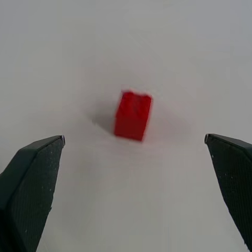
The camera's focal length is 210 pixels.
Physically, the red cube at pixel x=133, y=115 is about 4.4 cm in length.
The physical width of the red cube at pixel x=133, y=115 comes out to 2.9 cm.
